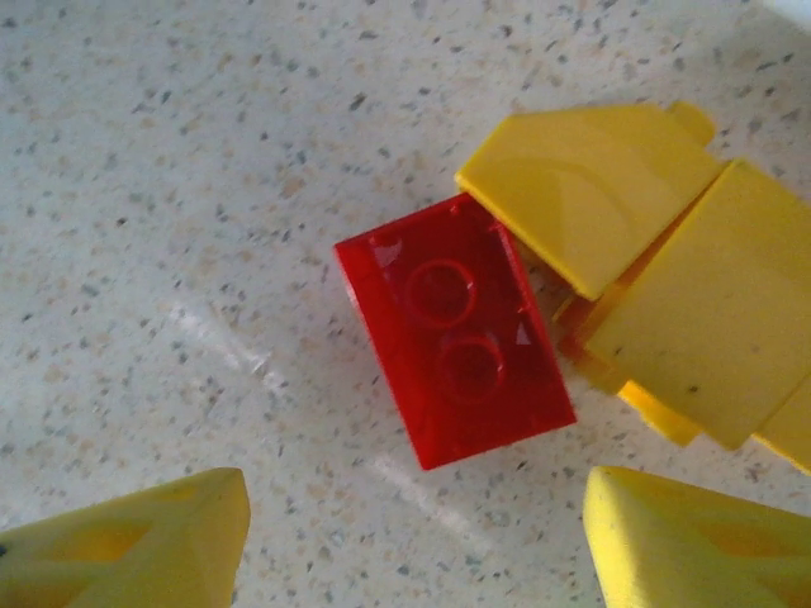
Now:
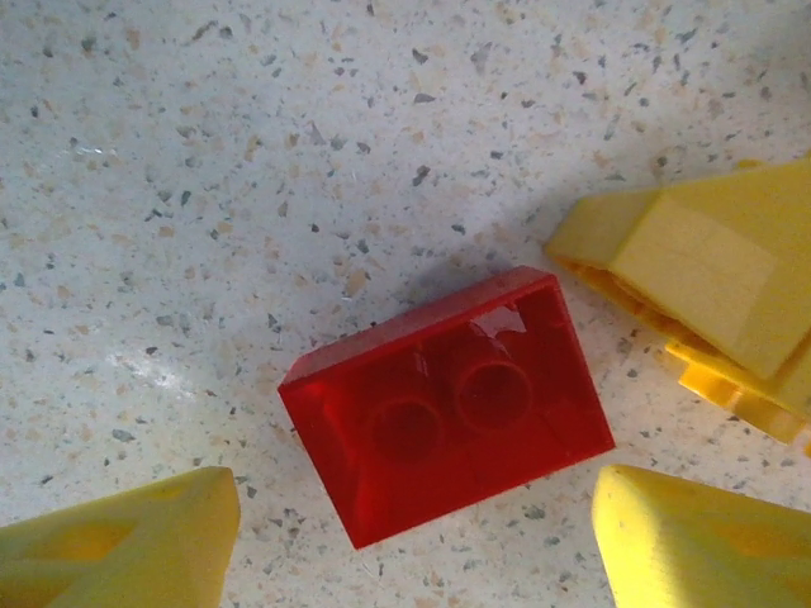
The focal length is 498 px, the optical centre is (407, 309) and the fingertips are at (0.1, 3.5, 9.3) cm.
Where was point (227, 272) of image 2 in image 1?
[190, 164]
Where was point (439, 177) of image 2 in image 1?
[372, 105]
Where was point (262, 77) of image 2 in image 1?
[238, 4]
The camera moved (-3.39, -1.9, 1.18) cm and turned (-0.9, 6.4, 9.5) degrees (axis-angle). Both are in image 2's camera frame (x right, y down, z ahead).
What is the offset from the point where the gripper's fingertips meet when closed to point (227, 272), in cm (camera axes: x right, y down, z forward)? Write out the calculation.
Match in image 1: (190, 164)
Lens distortion: small
With the camera's turn undone = (190, 164) rotated by (0.9, -6.4, -9.5) degrees = (96, 192)
Shift in x = 96 - 227 = -131 px
Pixels from centre = 96 - 407 = -311 px
Depth = (focal length * move right - pixels from centre * move ahead) / shift = (498 * (-3.39) - (-311) * 1.18) / (-131) = (-1688.22 - (-366.98)) / (-131) = -1321.24 / (-131) = 10.1 cm
Right of the camera = (x - centre x) * depth / focal length = (227 - 407) * 10.1 / 498 = -3.7 cm
Down from the camera = (y - centre y) * depth / focal length = (272 - 309) * 10.1 / 498 = -0.8 cm
From the fingertips = (right, down, depth) - fingertips = (-3.7, -0.8, 10.1) - (0.1, 3.5, 9.3) = (-3.8, -4.3, 0.8) cm
Would closing now pinch that exact spot? no
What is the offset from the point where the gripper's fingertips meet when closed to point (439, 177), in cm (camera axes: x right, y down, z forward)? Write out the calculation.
Match in image 1: (372, 105)
Lens distortion: small
With the camera's turn undone = (372, 105) rotated by (0.9, -6.4, -9.5) degrees = (280, 106)
Shift in x = 280 - 439 = -159 px
Pixels from centre = 280 - 407 = -127 px
Depth = (focal length * move right - pixels from centre * move ahead) / shift = (498 * (-3.39) - (-127) * 1.18) / (-159) = (-1688.22 - (-149.86)) / (-159) = -1538.36 / (-159) = 9.7 cm
Right of the camera = (x - centre x) * depth / focal length = (439 - 407) * 9.7 / 498 = 0.6 cm
Down from the camera = (y - centre y) * depth / focal length = (177 - 309) * 9.7 / 498 = -2.6 cm
From the fingertips = (right, down, depth) - fingertips = (0.6, -2.6, 9.7) - (0.1, 3.5, 9.3) = (0.5, -6.1, 0.4) cm
Would closing now pinch that exact spot? no
